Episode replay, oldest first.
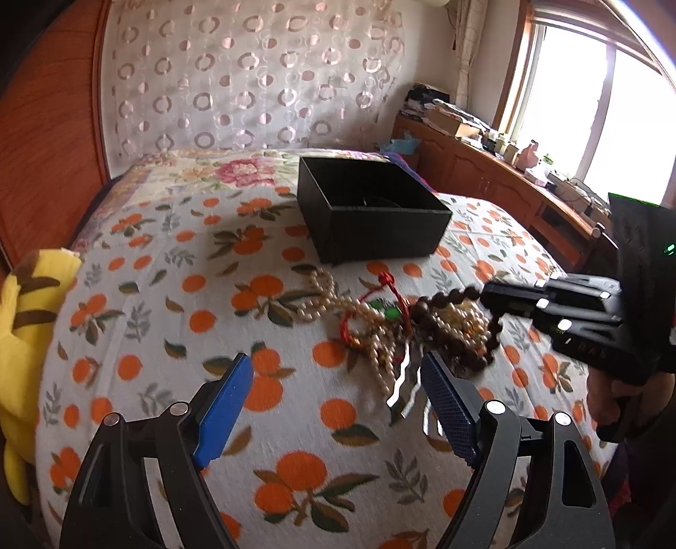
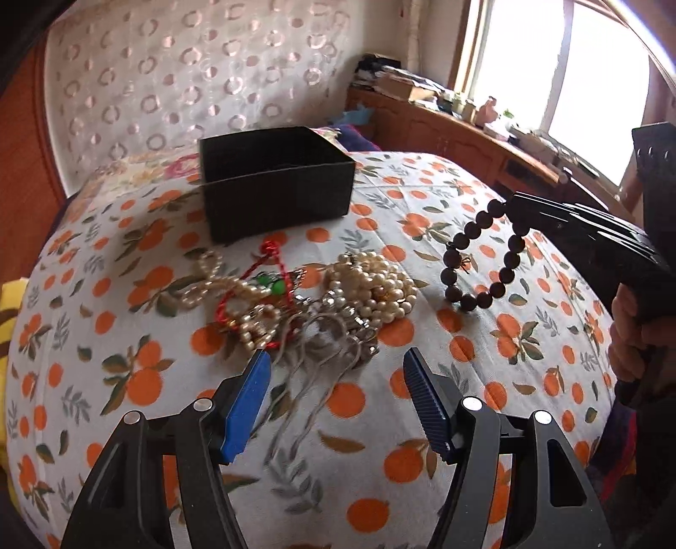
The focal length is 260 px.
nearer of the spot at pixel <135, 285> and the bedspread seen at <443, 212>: The spot at pixel <135, 285>.
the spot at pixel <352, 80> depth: 173.1 centimetres.
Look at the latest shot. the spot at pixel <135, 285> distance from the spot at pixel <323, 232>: 16.7 centimetres.
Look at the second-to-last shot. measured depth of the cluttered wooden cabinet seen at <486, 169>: 127.3 centimetres.
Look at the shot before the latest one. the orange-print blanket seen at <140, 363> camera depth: 13.5 centimetres.
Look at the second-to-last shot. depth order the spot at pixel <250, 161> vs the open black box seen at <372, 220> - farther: The spot at pixel <250, 161>.
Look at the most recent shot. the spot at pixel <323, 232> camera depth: 22.3 centimetres.
